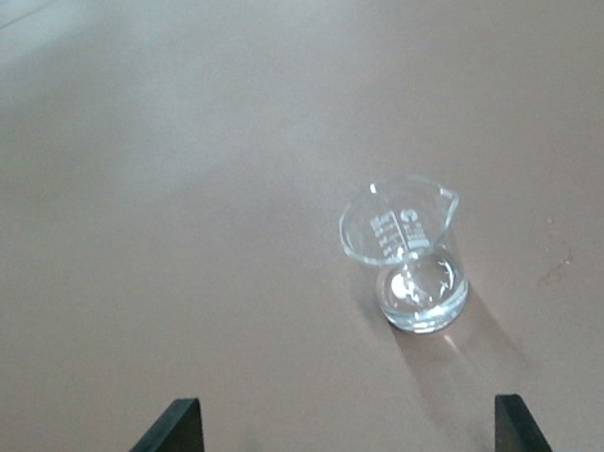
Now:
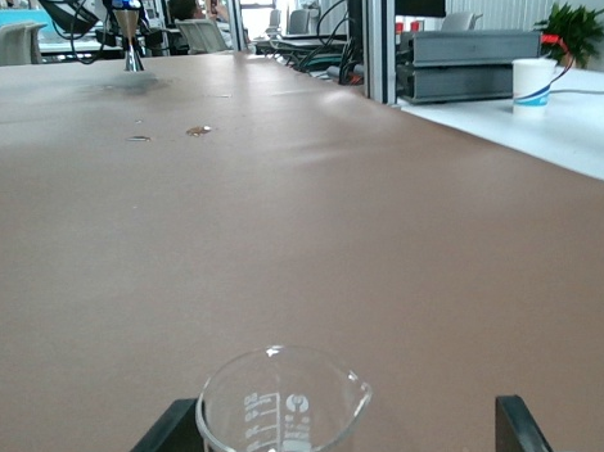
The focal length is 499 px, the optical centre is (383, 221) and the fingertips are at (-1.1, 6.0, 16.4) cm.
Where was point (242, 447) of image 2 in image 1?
[380, 253]
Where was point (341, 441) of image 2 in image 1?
[445, 235]
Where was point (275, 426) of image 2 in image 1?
[398, 234]
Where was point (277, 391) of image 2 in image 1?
[391, 211]
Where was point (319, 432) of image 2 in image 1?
[430, 231]
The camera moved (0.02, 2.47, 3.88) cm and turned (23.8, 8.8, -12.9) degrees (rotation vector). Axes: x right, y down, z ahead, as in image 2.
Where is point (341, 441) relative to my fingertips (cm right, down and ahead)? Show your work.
Same point in image 1: (445, 235)
Lens distortion: small, but there's too little parallax to triangulate reliably
Depth ≈ 17.5 cm
Right of the camera = (x − centre x) × depth ÷ focal length = (341 − 383) × 17.5 ÷ 499 = -1.5 cm
Down from the camera = (y − centre y) × depth ÷ focal length = (441 − 221) × 17.5 ÷ 499 = 7.7 cm
From the fingertips = (right, down, depth) − fingertips = (-1.5, 7.7, 17.5) − (-1.1, 6.0, 16.4) = (-0.4, 1.7, 1.1) cm
Would closing now pinch that exact spot? no
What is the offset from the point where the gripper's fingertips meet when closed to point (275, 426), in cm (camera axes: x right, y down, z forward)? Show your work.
Same point in image 1: (398, 234)
Lens distortion: small, but there's too little parallax to triangulate reliably
Depth ≈ 18.3 cm
Right of the camera = (x − centre x) × depth ÷ focal length = (275 − 383) × 18.3 ÷ 499 = -4.0 cm
Down from the camera = (y − centre y) × depth ÷ focal length = (426 − 221) × 18.3 ÷ 499 = 7.5 cm
From the fingertips = (right, down, depth) − fingertips = (-4.0, 7.5, 18.3) − (-1.1, 6.0, 16.4) = (-2.9, 1.5, 1.9) cm
Would closing now pinch that exact spot? no
